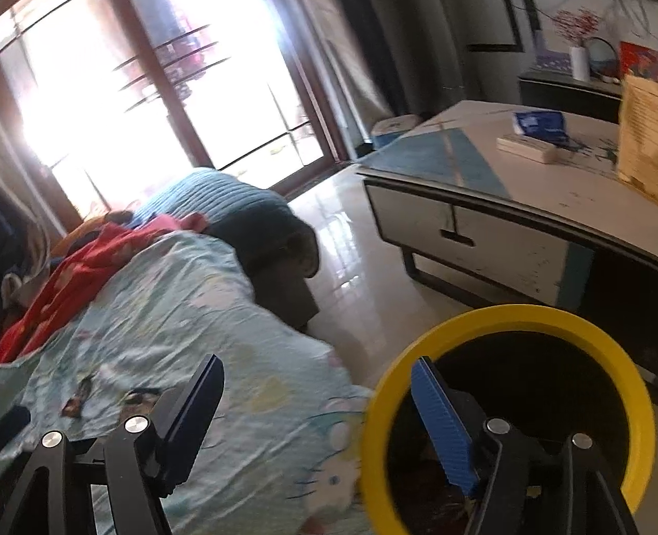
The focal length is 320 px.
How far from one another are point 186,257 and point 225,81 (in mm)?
1577

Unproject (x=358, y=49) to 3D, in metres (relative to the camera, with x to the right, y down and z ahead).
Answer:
(0.177, -1.237, 1.490)

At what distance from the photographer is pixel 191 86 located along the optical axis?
1.47 meters

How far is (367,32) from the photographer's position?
59.89 inches

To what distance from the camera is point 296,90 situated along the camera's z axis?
1808 millimetres

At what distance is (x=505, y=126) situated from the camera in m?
0.82

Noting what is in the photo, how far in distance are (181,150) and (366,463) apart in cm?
182.2

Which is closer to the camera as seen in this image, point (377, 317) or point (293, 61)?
point (377, 317)

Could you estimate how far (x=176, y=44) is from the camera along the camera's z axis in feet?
4.29

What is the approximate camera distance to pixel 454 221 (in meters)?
0.73

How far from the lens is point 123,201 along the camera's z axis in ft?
4.88

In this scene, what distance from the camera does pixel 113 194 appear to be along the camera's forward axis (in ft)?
4.70

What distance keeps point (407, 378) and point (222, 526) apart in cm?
20.5

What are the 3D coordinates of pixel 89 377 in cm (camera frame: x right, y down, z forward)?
(-34.0, 15.3, 33.6)

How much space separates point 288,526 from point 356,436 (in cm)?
8.9

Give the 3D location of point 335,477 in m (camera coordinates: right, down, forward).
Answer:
(0.006, 0.148, 0.190)

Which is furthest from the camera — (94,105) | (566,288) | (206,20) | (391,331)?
(206,20)

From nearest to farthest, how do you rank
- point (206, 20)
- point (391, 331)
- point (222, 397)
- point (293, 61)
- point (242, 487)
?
point (242, 487)
point (222, 397)
point (391, 331)
point (206, 20)
point (293, 61)

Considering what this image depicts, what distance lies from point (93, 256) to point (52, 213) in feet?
3.82

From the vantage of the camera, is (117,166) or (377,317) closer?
(377,317)

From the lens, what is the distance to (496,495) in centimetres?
4.7

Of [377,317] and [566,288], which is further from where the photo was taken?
[377,317]

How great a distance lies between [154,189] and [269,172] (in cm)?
75.2
